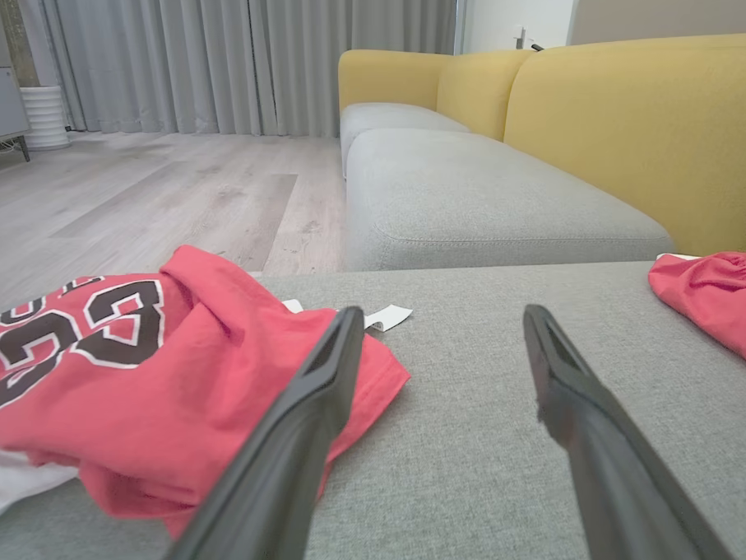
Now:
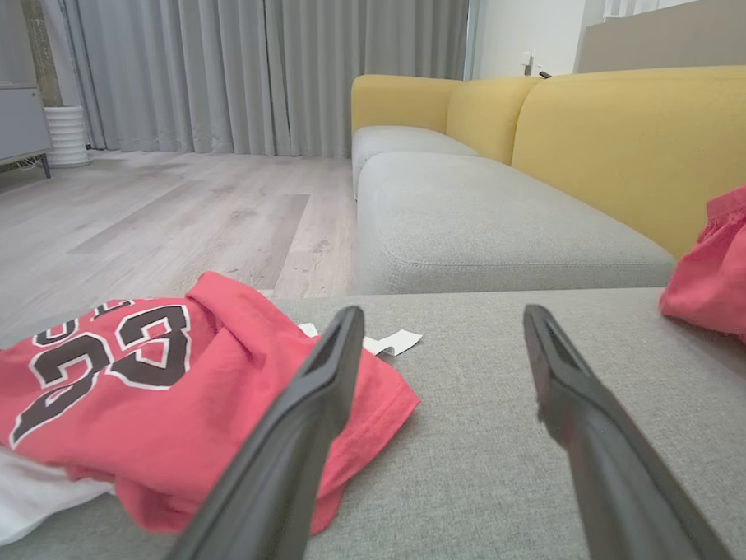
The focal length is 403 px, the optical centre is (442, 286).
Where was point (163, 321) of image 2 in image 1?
[134, 297]
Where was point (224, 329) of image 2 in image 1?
[199, 304]
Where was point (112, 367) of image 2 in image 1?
[77, 345]
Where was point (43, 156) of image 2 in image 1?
[21, 139]
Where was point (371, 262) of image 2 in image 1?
[360, 239]
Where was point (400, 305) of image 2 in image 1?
[389, 281]
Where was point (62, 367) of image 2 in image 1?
[28, 347]
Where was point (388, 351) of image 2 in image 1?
[377, 326]
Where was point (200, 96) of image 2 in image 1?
[182, 74]
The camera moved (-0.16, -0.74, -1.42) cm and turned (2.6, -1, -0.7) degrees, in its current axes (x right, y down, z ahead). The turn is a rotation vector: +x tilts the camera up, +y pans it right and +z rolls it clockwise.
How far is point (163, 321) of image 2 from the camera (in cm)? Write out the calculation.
Match in image 1: (134, 297)
Lens distortion: too large to triangulate
Estimated depth ~ 25.2 cm
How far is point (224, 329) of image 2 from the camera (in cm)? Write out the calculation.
Match in image 1: (199, 304)
Lens distortion: small
Corrected for the turn = (199, 304) rotated by (-2.6, 1, 0.7) degrees = (208, 319)
Parallax in x = 208 - 224 = -16 px
Pixels from centre = 208 - 442 = -234 px
Depth = (focal length * move right - pixels from centre * move ahead) / parallax = (403 * (-0.16) - (-234) * (-1.42)) / (-16) = (-64.48 - 332.28) / (-16) = -396.76 / (-16) = 24.8 cm
